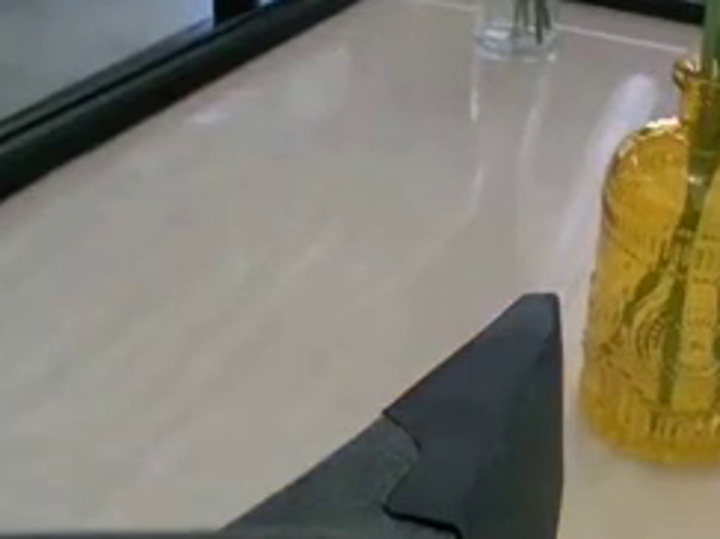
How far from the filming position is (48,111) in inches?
19.68

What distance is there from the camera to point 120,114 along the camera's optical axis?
52.0cm

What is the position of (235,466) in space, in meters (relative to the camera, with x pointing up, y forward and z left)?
(-0.062, 0.328, 0.037)

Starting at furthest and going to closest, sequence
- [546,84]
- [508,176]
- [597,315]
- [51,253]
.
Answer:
1. [546,84]
2. [508,176]
3. [51,253]
4. [597,315]

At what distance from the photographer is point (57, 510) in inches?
12.43

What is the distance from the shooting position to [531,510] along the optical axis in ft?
0.272

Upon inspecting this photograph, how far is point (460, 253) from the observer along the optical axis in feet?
1.413

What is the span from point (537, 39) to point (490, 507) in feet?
1.989

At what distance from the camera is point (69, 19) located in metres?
2.996

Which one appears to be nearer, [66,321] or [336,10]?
[66,321]

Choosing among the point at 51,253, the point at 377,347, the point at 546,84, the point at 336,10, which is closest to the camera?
the point at 377,347

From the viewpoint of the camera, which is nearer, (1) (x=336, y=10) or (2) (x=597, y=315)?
(2) (x=597, y=315)

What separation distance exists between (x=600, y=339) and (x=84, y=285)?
0.683 ft

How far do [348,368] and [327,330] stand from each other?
0.080ft

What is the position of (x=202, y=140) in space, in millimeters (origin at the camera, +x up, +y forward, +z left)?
(67, 520, 78)

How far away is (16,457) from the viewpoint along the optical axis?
1.095 feet

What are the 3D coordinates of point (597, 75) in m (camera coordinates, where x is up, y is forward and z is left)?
(0.126, 0.606, -0.154)

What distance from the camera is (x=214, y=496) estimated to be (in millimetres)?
318

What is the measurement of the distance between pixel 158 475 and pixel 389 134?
0.846ft

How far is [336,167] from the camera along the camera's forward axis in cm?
49.7

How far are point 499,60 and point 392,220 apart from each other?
21.5cm

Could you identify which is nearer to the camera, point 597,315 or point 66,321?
point 597,315
